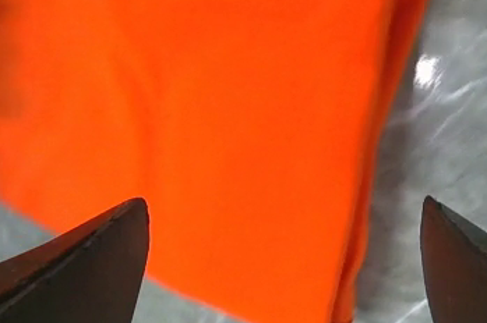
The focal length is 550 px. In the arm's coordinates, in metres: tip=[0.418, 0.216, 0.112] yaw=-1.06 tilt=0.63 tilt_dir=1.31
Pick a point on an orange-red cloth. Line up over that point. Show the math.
Orange-red cloth: pixel (196, 49)
Going straight down, the gripper lands at: (367, 128)
Offset right in the picture: about -0.075 m
Offset up in the picture: about 0.019 m
Picture right, in the arm's axes = (cos(yaw), sin(yaw)) = (cos(-1.06), sin(-1.06)) = (0.489, -0.872)
Picture up, in the arm's axes = (-sin(yaw), cos(yaw)) = (0.872, 0.489)
Move = offset right * picture right + offset up * picture up = -0.075 * (0.489, -0.872) + 0.019 * (0.872, 0.489) = (-0.020, 0.075) m
New position = tip + move = (0.418, 0.216) + (-0.020, 0.075) = (0.398, 0.291) m
Length of the move = sqrt((-0.020)^2 + 0.075^2) = 0.078 m
Lined up before the move (within 0.02 m)? 0.078 >= 0.02, so no
